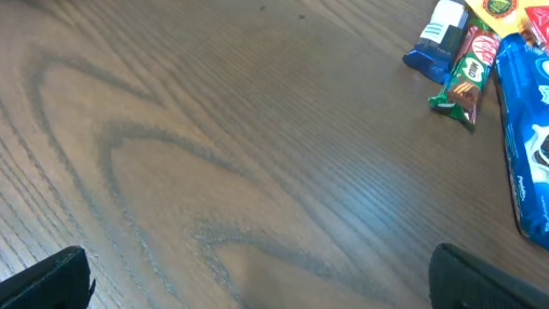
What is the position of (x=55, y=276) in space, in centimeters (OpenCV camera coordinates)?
(-5.1, 2.8, 7.9)

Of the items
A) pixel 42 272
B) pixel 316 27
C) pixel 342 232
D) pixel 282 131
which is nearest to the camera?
pixel 42 272

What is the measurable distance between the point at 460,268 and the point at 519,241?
0.629 ft

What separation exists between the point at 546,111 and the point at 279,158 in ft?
0.60

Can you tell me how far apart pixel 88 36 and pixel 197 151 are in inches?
5.80

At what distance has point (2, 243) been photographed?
0.607ft

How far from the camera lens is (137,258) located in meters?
0.19

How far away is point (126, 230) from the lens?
199mm

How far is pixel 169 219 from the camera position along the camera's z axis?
0.678 ft

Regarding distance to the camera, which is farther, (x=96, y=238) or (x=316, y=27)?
(x=316, y=27)

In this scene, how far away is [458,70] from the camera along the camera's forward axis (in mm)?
288

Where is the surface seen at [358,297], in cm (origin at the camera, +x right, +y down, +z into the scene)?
(4.6, 8.0, 20.0)

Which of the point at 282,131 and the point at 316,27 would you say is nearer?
the point at 282,131

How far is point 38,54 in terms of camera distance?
0.857 feet

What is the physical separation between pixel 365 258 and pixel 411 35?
0.23m

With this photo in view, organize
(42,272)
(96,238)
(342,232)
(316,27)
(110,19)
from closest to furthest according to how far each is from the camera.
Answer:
(42,272), (96,238), (342,232), (110,19), (316,27)

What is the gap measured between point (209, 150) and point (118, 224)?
0.07 m

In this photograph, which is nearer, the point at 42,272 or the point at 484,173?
the point at 42,272

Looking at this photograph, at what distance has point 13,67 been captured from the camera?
0.25 m

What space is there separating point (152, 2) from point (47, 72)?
11.6 cm

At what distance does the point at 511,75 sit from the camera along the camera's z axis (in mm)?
282

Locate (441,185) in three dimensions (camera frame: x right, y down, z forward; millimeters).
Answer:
(115, 21, 249)

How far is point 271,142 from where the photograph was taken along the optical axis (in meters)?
0.25
